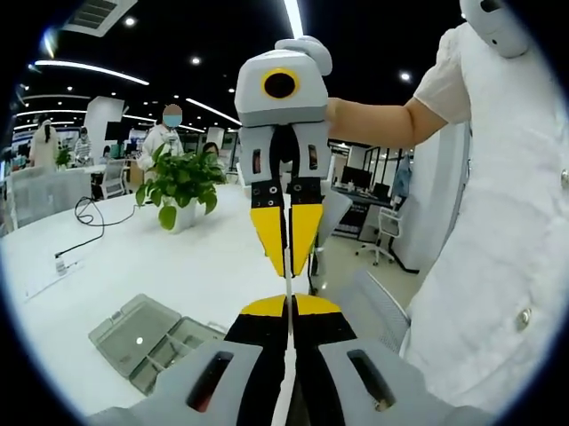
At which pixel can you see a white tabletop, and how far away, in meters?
(178,266), 0.423 metres
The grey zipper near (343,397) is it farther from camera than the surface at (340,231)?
no grey zipper in view
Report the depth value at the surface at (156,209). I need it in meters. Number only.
0.770
